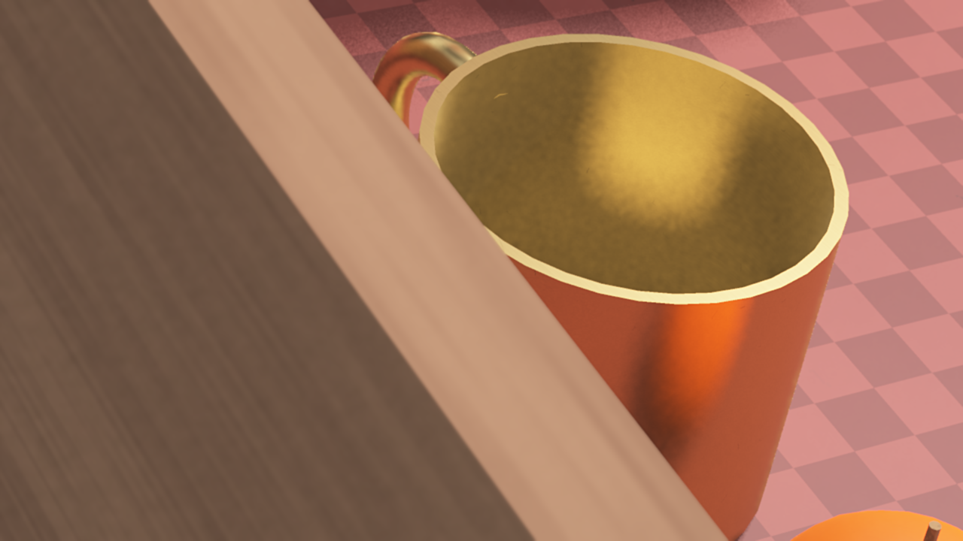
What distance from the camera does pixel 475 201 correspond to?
68.8 centimetres

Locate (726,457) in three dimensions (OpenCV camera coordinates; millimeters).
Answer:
(52, 40, 643)

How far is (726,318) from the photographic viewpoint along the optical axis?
0.612 metres

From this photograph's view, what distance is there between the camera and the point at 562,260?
2.334ft

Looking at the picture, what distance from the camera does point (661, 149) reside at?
2.259ft

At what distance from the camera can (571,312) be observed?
0.609m

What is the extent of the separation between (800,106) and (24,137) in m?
0.400

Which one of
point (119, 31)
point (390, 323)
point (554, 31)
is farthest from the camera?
point (554, 31)

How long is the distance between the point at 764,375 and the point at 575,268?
0.091 metres

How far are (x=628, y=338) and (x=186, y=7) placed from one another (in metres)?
0.240

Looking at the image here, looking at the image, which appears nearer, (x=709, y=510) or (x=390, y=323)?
(x=390, y=323)

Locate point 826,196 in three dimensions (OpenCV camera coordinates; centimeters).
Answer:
(7.4, -1.6, 64.9)

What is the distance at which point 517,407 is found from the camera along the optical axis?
33.6 cm

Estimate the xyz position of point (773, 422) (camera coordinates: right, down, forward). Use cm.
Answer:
(6.2, 3.3, 65.2)

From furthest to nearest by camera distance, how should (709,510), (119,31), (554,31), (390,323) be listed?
1. (554,31)
2. (709,510)
3. (119,31)
4. (390,323)

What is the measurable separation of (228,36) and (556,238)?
330 millimetres

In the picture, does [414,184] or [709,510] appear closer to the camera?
[414,184]

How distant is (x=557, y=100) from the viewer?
680mm

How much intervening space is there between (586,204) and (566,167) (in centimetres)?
1.2

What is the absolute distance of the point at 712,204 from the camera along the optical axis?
0.690 meters

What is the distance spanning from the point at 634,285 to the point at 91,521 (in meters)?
0.288

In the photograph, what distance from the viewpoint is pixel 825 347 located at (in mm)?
729
